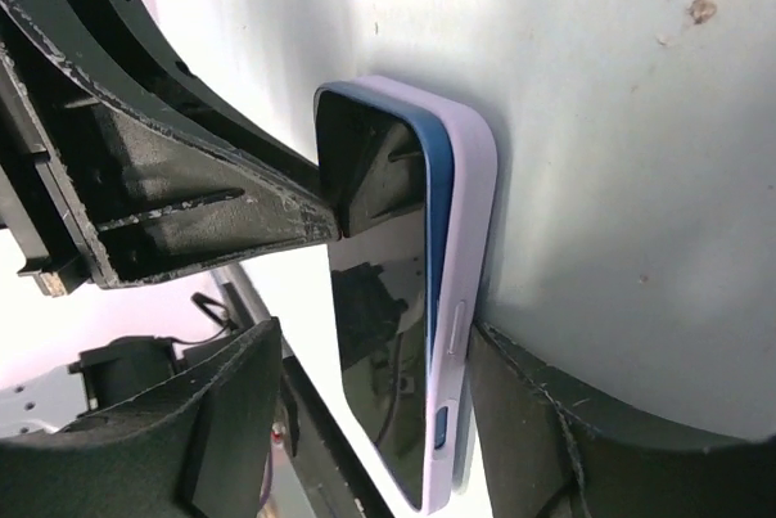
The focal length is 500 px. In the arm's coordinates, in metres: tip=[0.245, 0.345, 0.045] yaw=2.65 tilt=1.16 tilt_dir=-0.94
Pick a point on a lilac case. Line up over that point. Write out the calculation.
Lilac case: at (470, 135)
Going straight down, the gripper lands at: (402, 319)
Gap right in the image ≈ 0.015 m
Gap up in the image ≈ 0.057 m
Image right, in the arm's axes = (cos(yaw), sin(yaw)) = (cos(2.65), sin(2.65)) = (-0.882, 0.472)
Image up, in the arm's axes = (-sin(yaw), cos(yaw)) = (-0.472, -0.882)
Move = gap right × image right + gap up × image up = 0.015 × (-0.882, 0.472) + 0.057 × (-0.472, -0.882) = (-0.040, -0.043) m
Goal = tip + move = (0.245, 0.345) + (-0.040, -0.043) = (0.205, 0.302) m
Length of the move = √((-0.040)² + (-0.043)²) = 0.059 m
Lined up to begin with (within 0.02 m)? 0.059 ≥ 0.02, so no
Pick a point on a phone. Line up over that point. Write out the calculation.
Phone: at (386, 151)
Going straight down, the gripper lands at: (402, 319)
Gap right in the image ≈ -0.006 m
Gap up in the image ≈ 0.050 m
Image right, in the arm's axes = (cos(yaw), sin(yaw)) = (cos(2.65), sin(2.65)) = (-0.882, 0.472)
Image up, in the arm's axes = (-sin(yaw), cos(yaw)) = (-0.472, -0.882)
Move = gap right × image right + gap up × image up = -0.006 × (-0.882, 0.472) + 0.050 × (-0.472, -0.882) = (-0.018, -0.047) m
Goal = tip + move = (0.245, 0.345) + (-0.018, -0.047) = (0.227, 0.298) m
Length of the move = √((-0.018)² + (-0.047)²) = 0.050 m
Lined up to begin with (within 0.02 m)? 0.050 ≥ 0.02, so no
